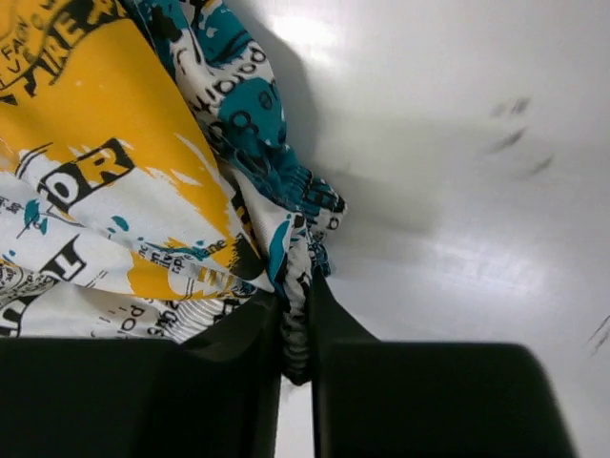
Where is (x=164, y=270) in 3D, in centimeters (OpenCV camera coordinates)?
(-5.3, 1.6, 13.3)

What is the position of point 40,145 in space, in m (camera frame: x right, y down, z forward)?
(-0.081, -0.024, 0.110)

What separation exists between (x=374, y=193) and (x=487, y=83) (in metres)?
0.053

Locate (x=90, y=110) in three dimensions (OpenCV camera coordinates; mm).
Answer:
(-63, -33, 104)

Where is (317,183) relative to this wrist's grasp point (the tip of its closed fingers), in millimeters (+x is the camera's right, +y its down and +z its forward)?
(7, -35, -13)

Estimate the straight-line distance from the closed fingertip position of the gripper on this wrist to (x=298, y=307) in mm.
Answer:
34

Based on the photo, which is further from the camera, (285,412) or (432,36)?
(285,412)

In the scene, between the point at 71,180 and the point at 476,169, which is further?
the point at 476,169

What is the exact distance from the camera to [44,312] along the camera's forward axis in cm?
14.3

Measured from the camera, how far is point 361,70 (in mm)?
126

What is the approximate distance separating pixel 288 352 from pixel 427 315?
7.7cm

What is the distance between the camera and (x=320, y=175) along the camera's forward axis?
0.145 meters

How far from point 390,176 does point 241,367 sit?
102 mm

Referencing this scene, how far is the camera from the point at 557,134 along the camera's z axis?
12.1 centimetres

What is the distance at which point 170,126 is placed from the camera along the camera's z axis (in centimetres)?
10.4

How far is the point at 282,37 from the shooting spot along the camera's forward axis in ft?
0.417

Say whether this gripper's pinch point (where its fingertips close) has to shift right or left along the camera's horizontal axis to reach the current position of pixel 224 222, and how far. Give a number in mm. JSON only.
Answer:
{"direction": "left", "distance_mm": 20}

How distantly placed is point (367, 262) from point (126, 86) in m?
0.107

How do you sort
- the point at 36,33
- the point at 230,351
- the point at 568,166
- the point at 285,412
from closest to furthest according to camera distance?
the point at 230,351 → the point at 36,33 → the point at 568,166 → the point at 285,412

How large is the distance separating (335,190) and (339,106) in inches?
1.25

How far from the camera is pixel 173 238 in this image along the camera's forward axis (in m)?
0.113

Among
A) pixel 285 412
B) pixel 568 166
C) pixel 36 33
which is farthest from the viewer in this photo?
pixel 285 412

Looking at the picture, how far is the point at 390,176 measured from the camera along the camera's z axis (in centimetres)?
13.9

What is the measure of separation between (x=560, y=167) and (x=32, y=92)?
0.166 m

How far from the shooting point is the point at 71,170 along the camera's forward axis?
0.362 ft

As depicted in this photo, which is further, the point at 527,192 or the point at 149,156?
the point at 527,192

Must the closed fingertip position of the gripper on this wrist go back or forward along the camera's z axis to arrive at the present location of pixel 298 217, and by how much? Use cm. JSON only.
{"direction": "back", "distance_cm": 3.4}
